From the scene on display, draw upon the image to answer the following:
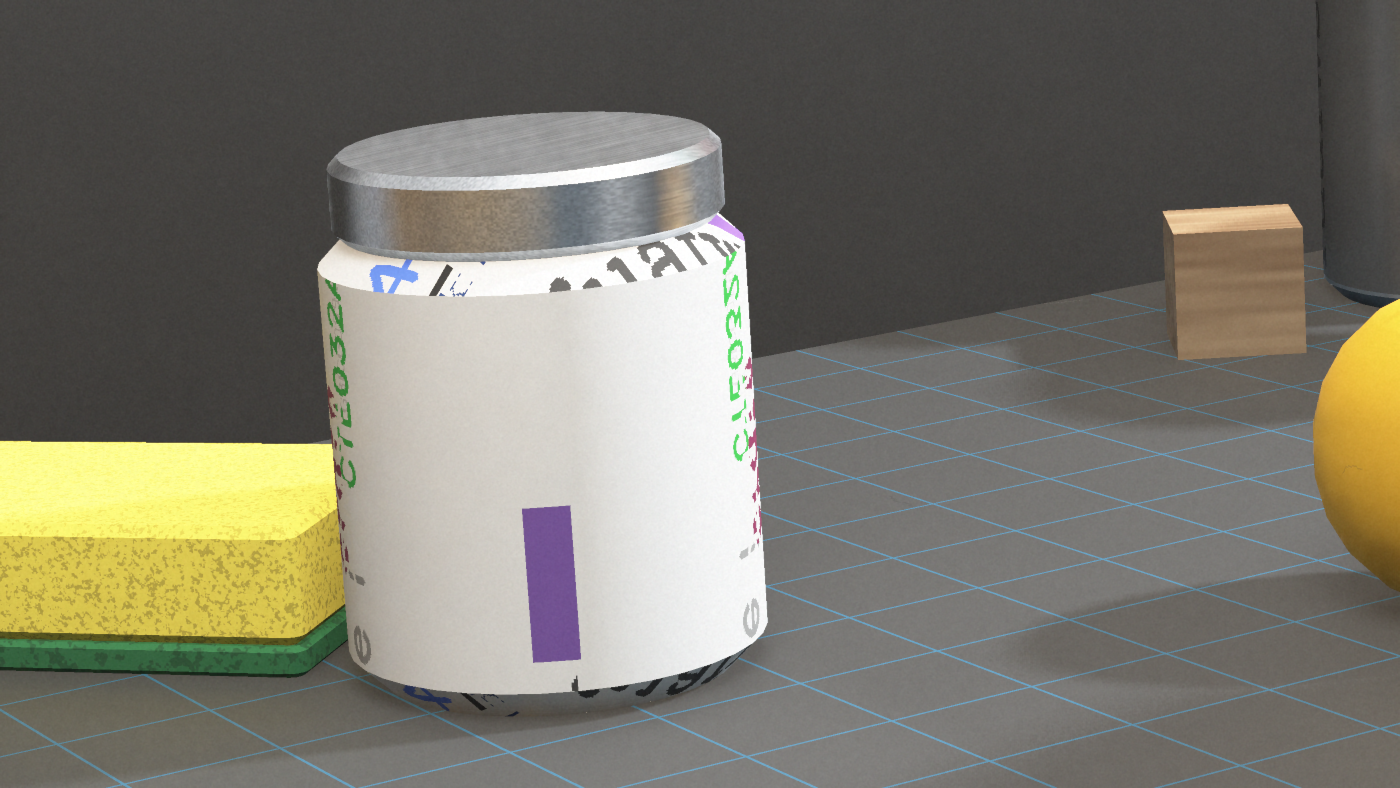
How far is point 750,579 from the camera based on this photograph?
0.757 metres

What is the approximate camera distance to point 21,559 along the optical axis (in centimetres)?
78.5

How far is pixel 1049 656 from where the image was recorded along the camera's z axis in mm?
760

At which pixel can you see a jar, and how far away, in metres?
(542,412), 0.725 metres

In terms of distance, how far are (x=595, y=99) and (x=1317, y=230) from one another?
0.306 meters

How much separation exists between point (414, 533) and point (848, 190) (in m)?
0.675

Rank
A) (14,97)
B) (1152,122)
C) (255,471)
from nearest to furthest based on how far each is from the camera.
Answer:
1. (255,471)
2. (14,97)
3. (1152,122)

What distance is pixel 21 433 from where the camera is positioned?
125.8cm

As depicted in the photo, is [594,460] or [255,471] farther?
[255,471]

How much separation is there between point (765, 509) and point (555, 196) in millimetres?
172

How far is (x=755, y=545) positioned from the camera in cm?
76.0

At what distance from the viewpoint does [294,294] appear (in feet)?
4.259

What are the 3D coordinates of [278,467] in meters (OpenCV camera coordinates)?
(-0.083, 0.014, 0.817)

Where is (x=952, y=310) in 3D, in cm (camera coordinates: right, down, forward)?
(8.6, -2.9, 142.8)

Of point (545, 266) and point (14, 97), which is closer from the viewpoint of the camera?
point (545, 266)

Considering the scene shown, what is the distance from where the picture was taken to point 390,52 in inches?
51.25

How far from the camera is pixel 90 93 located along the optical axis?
1.252 metres

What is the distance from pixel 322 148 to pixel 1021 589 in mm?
534
